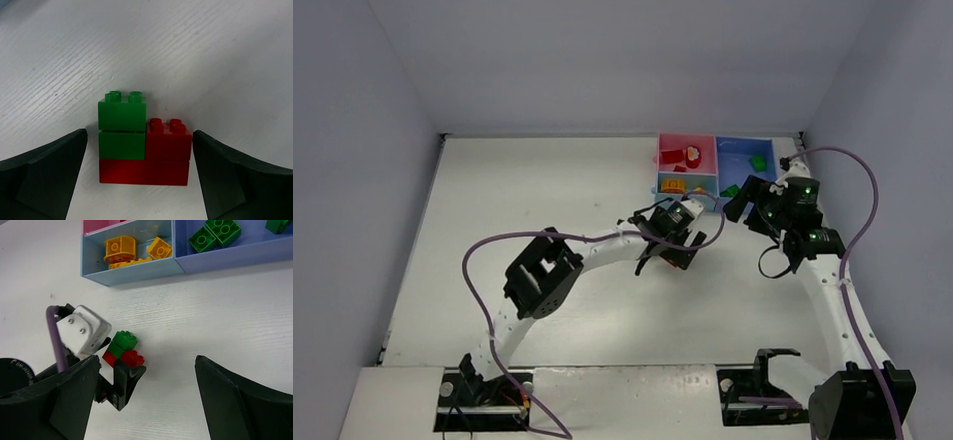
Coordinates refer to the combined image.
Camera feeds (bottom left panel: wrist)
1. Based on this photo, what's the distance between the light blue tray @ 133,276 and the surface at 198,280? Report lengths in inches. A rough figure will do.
4 inches
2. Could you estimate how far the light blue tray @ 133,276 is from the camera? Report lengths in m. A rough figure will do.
0.35 meters
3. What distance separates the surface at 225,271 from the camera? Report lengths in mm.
310 millimeters
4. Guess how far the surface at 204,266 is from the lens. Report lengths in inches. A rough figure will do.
12 inches
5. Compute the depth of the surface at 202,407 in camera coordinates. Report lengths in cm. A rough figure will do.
31 centimeters
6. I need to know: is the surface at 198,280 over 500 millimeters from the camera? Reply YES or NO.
NO
